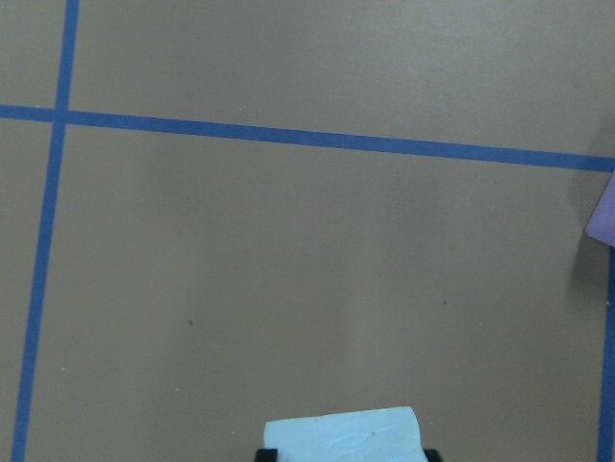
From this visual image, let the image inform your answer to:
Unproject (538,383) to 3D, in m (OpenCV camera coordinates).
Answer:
(0.153, 0.102, 0.293)

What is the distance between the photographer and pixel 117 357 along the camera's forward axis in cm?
31.1

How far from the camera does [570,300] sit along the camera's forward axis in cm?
29.5

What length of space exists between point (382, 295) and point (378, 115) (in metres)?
0.124

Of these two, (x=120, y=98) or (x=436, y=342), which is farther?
(x=120, y=98)

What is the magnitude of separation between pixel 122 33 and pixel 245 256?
186 mm

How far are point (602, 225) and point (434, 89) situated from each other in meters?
0.141

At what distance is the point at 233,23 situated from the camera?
31.6 centimetres

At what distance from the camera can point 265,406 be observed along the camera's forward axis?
30.4 centimetres

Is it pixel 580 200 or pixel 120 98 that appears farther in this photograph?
pixel 120 98

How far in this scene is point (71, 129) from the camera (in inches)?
12.62

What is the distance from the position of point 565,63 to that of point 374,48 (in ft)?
0.427

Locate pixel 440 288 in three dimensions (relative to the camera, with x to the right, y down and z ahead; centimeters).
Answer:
(9.0, 4.0, 30.0)

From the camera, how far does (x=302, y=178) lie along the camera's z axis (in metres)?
0.309

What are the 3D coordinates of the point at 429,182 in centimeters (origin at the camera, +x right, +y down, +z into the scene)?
(8.3, -3.2, 30.4)

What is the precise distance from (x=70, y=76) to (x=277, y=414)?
0.928 ft

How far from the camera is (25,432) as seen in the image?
313 mm

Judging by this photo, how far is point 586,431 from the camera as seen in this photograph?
0.290 metres

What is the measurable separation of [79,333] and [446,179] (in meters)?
0.279

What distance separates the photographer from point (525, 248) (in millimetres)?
298

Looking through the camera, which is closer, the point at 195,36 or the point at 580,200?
the point at 580,200
